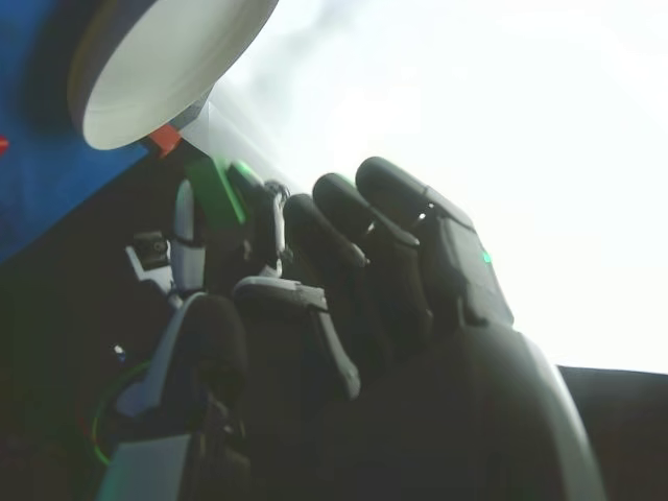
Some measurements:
closer to camera (the point at (x=116, y=29) vs the point at (x=224, y=130)): The point at (x=116, y=29).
the point at (x=116, y=29)–the point at (x=224, y=130) distance: 39.4 centimetres.
